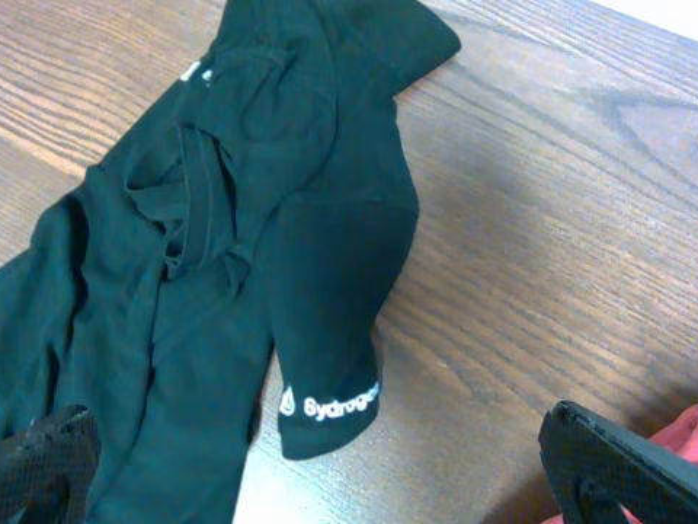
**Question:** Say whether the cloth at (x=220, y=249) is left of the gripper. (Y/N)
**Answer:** Y

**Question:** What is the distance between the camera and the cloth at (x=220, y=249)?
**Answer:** I'd say 298 millimeters.

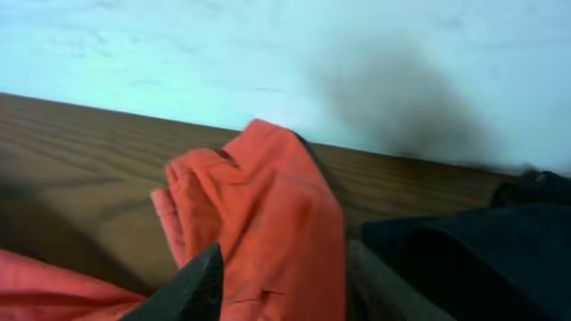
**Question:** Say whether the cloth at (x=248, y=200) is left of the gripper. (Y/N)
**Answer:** Y

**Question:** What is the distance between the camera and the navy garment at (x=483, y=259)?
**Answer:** I'd say 108 millimeters.

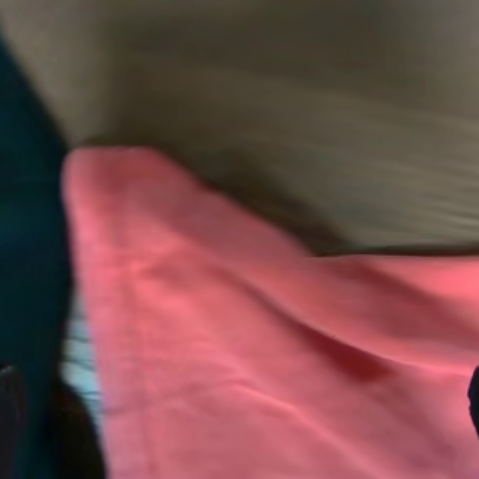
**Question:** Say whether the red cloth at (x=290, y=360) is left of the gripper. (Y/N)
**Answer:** N

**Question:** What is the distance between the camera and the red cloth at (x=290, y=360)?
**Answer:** I'd say 190 millimeters.

